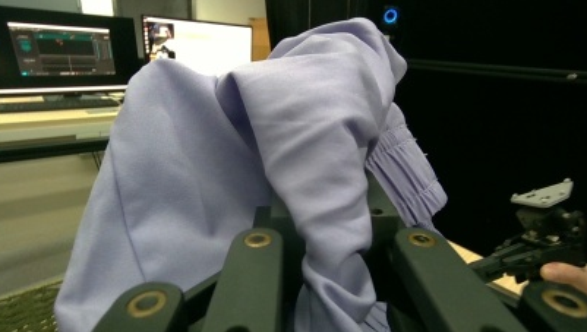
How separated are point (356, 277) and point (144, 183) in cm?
6.7

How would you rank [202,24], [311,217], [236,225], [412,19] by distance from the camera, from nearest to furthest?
[311,217] < [236,225] < [412,19] < [202,24]

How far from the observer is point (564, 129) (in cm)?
106.4

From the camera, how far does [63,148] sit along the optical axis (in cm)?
90.1

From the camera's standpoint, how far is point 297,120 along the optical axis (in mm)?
84

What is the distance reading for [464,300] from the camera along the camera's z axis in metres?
0.054

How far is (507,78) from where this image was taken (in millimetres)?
1154

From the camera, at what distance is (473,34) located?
4.006 feet

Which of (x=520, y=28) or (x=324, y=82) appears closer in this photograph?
(x=324, y=82)

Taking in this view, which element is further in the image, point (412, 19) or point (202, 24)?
point (202, 24)

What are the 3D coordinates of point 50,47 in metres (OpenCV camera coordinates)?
(-1.069, -0.522, 1.386)

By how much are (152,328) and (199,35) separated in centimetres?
192.5

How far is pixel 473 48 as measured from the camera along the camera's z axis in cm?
122.9

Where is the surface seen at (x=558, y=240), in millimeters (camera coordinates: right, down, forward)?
(329, 93, 392)

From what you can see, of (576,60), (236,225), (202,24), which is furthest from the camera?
(202,24)

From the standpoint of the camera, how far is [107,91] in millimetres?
1569

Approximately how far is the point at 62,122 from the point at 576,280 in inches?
56.81

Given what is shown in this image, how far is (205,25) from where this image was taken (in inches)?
69.30

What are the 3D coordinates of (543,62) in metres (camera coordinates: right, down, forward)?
(0.843, -0.350, 1.071)

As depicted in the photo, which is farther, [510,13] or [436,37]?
[436,37]

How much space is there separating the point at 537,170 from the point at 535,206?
0.927m

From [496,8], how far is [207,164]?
1412 mm
